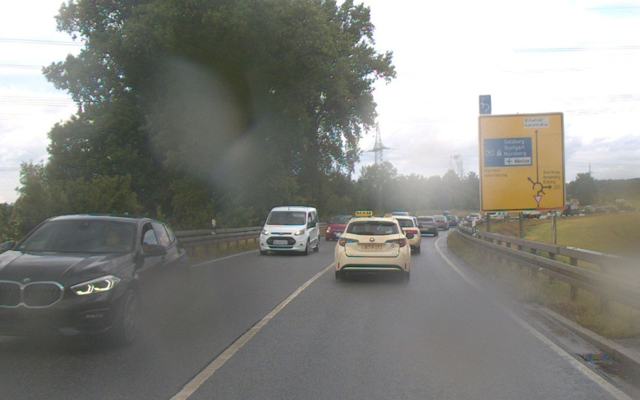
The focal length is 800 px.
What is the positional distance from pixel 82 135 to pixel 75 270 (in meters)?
68.3

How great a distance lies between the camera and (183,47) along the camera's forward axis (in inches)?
2727

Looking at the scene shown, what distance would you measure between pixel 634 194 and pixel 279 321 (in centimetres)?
2940

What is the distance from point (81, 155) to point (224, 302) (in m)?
63.3

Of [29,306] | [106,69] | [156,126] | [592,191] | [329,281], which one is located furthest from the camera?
[106,69]

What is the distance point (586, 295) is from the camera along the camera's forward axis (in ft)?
45.5

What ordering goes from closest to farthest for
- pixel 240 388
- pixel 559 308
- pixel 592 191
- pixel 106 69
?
1. pixel 240 388
2. pixel 559 308
3. pixel 592 191
4. pixel 106 69

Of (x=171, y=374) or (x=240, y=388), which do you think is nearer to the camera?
(x=240, y=388)

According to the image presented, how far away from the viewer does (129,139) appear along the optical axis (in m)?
75.6

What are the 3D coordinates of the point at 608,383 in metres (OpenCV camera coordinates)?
(2.70, 1.64, 7.30)

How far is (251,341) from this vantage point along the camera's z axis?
9.59m

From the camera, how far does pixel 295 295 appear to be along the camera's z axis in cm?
1496

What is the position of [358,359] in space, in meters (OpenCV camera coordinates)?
(0.42, 1.62, 8.53)

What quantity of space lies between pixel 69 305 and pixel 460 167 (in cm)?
3069

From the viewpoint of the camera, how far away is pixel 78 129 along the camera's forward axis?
3030 inches

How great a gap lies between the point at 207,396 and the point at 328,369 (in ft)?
5.20

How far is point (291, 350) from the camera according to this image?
9.01m

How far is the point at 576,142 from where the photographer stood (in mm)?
37134

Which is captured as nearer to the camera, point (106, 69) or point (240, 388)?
point (240, 388)

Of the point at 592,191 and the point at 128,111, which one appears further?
the point at 128,111

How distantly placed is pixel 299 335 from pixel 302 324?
4.04 feet

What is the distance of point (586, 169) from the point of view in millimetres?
37039

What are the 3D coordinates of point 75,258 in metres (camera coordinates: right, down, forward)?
(-2.76, 0.63, 9.34)
